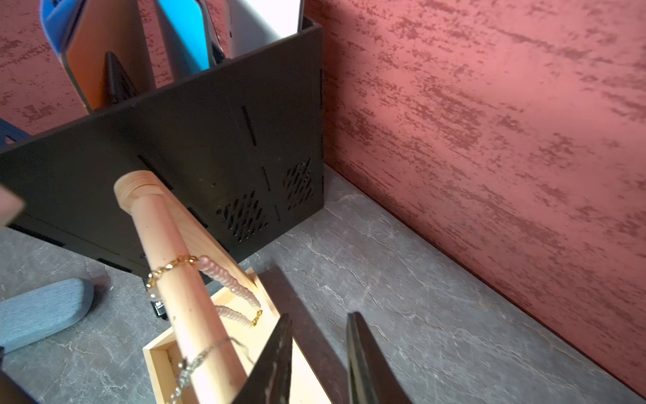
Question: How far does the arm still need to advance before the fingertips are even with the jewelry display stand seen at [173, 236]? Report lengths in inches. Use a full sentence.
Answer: The approach depth from the fingertips to the jewelry display stand seen at [173, 236] is about 1.5 in.

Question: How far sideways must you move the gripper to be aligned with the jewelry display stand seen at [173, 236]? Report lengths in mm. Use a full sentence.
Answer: The lateral shift required before the jaws line up with the jewelry display stand seen at [173, 236] is 79 mm to the left.

